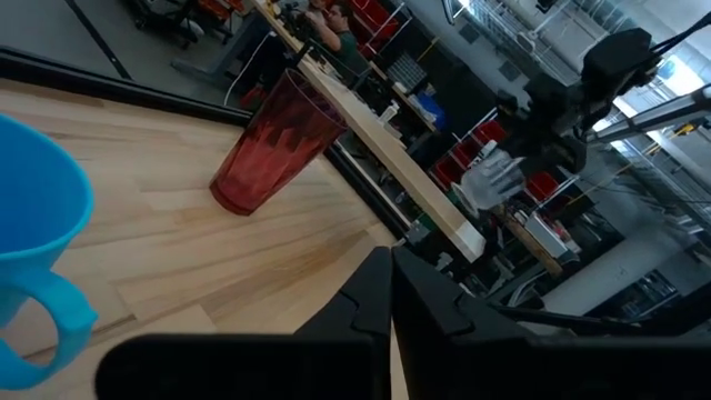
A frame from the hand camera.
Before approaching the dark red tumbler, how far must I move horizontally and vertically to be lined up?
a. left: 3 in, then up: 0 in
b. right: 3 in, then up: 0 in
a.
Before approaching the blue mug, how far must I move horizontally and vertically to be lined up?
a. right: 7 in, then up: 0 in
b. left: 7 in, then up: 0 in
b.
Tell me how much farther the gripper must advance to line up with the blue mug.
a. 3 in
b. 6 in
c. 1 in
a.
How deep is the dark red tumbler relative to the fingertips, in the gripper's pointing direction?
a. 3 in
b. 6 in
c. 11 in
c.
